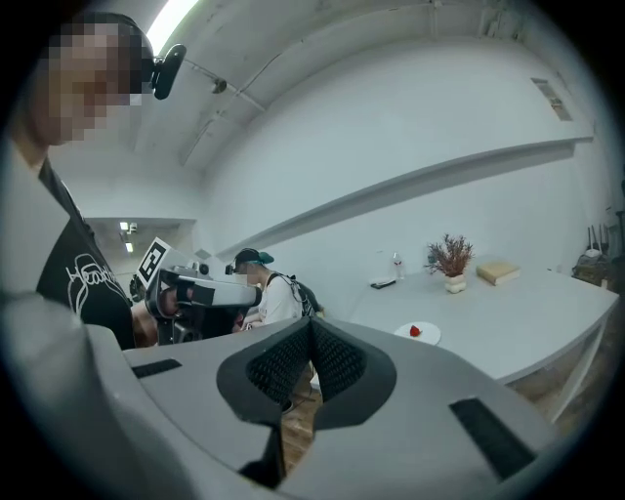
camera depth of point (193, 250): 2133 millimetres
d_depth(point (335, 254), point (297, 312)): 355 millimetres
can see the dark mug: no
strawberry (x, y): (415, 332)
